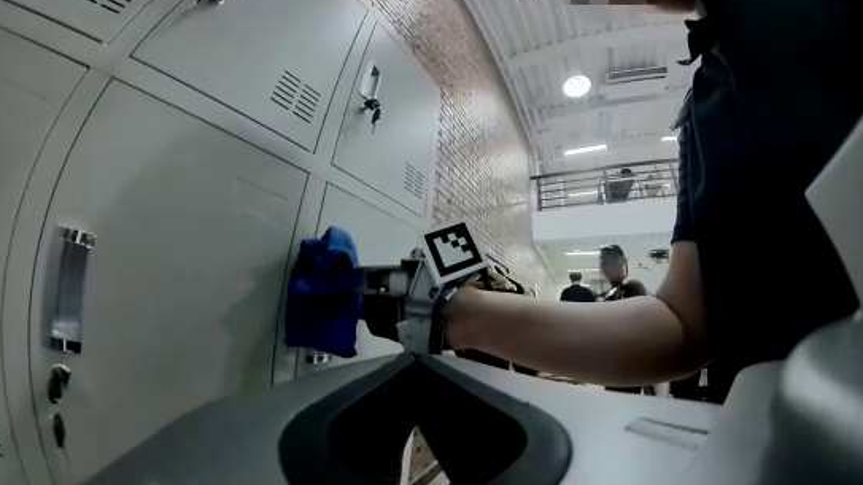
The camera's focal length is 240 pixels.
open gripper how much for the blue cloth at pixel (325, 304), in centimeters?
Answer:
8 centimetres
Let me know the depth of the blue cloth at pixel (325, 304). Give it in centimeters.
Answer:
27 centimetres
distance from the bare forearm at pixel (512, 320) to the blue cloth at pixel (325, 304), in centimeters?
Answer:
22 centimetres
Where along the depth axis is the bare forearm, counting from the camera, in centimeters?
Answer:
26 centimetres
